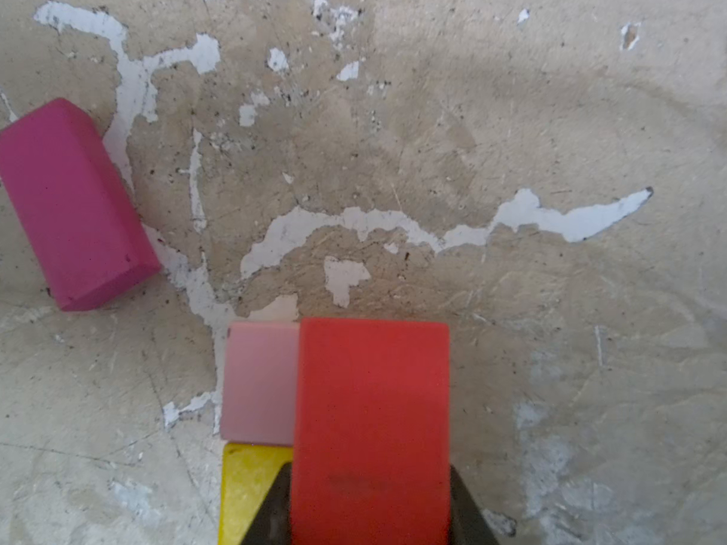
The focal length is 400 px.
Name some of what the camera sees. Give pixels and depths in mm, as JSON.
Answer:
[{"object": "pink block", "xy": [259, 383], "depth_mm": 108}, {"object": "red block", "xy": [372, 392], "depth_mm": 77}, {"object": "magenta brick", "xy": [70, 204], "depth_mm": 128}, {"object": "yellow block", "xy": [244, 497], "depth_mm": 107}]

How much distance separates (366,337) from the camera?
78 millimetres

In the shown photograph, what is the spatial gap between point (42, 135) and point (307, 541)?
13.9cm

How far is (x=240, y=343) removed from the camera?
0.358 ft

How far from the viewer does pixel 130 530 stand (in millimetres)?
137

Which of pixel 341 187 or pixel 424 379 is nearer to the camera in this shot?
pixel 424 379

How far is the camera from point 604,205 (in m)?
0.137

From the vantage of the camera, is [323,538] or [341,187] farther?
[341,187]

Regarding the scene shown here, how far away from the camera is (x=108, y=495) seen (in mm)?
138

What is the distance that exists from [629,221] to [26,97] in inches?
8.62

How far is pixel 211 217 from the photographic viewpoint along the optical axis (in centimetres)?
14.2

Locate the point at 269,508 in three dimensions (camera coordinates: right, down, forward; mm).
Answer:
(-18, 42, 79)

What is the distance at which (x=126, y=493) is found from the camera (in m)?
0.138

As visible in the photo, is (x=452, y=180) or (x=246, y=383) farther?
(x=452, y=180)

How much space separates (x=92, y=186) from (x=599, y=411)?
17.8 cm

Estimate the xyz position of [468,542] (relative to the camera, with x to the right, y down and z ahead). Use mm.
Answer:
(18, 44, 71)

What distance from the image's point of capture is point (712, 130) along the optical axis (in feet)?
0.450

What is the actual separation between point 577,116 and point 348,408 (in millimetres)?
125
